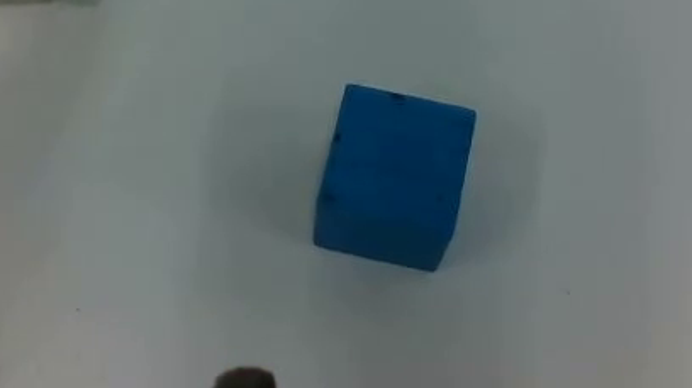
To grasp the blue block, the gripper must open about 50 mm.
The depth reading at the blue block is 369 mm.
